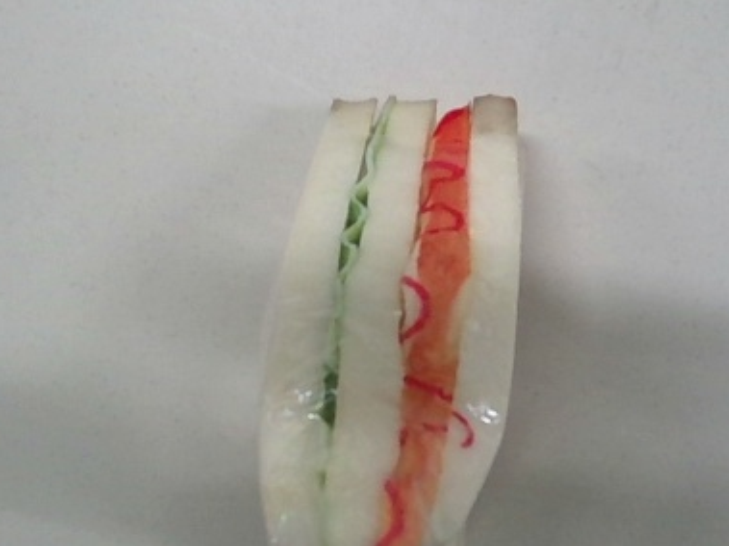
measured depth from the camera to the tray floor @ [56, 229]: 9.0 in
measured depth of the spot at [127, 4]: 8.5 in
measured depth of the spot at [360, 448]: 5.0 in
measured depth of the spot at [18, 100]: 8.8 in
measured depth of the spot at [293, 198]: 8.7 in
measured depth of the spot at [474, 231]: 5.8 in
